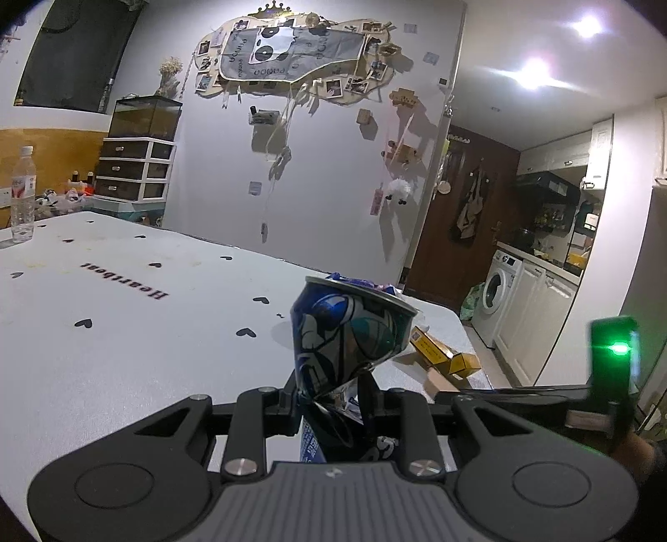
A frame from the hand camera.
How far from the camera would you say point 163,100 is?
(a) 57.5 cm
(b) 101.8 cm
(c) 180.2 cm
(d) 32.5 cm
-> b
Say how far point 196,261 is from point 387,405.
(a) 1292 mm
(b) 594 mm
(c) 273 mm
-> b
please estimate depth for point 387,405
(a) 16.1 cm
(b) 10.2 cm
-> b
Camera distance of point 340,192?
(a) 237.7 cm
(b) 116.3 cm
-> b
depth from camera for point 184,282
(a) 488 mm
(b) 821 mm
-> a
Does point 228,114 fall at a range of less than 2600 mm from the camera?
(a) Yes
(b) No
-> a
